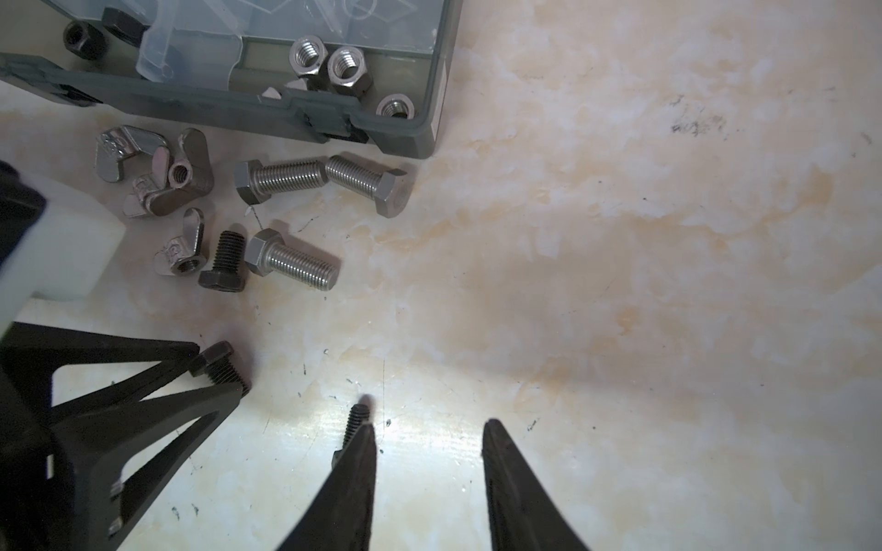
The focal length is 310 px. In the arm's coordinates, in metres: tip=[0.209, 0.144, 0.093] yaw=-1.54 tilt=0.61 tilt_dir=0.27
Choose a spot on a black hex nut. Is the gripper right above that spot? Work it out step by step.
Black hex nut: pixel (84, 39)
Spot straight below the gripper: (458, 381)
Error right in the picture ≈ -0.262 m
Error up in the picture ≈ 0.217 m
Picture right, in the arm's axes = (cos(yaw), sin(yaw)) = (cos(-1.54), sin(-1.54)) = (0.031, -1.000)
Picture up, in the arm's axes = (-sin(yaw), cos(yaw)) = (1.000, 0.031)
Move = error right × picture right + error up × picture up = -0.262 × (0.031, -1.000) + 0.217 × (1.000, 0.031) = (0.209, 0.269) m
Goal = tip + move = (0.209, 0.144) + (0.209, 0.269) = (0.418, 0.413) m
Length of the move = √(0.209² + 0.269²) = 0.341 m
Lined up (within 0.02 m)? 0.341 ≥ 0.02, so no
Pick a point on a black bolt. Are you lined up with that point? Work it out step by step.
Black bolt: pixel (222, 278)
Spot straight below the gripper: (458, 381)
Error right in the picture ≈ -0.140 m
Error up in the picture ≈ 0.056 m
Picture right, in the arm's axes = (cos(yaw), sin(yaw)) = (cos(-1.54), sin(-1.54)) = (0.031, -1.000)
Picture up, in the arm's axes = (-sin(yaw), cos(yaw)) = (1.000, 0.031)
Move = error right × picture right + error up × picture up = -0.140 × (0.031, -1.000) + 0.056 × (1.000, 0.031) = (0.052, 0.142) m
Goal = tip + move = (0.209, 0.144) + (0.052, 0.142) = (0.261, 0.286) m
Length of the move = √(0.052² + 0.142²) = 0.151 m
Lined up (within 0.02 m)? 0.151 ≥ 0.02, so no
